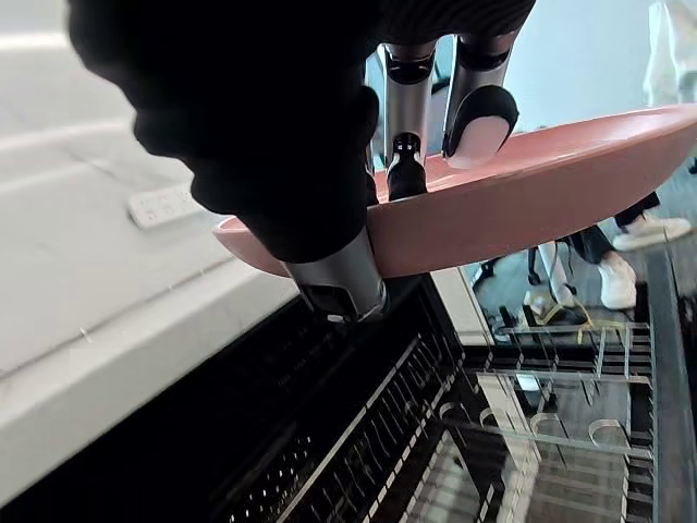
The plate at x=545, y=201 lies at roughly 83 mm from the camera.
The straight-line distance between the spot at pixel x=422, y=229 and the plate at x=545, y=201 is 31 mm.
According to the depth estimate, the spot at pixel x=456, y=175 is 241 mm from the camera.
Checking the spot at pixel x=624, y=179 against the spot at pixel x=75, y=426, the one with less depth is the spot at pixel x=624, y=179.
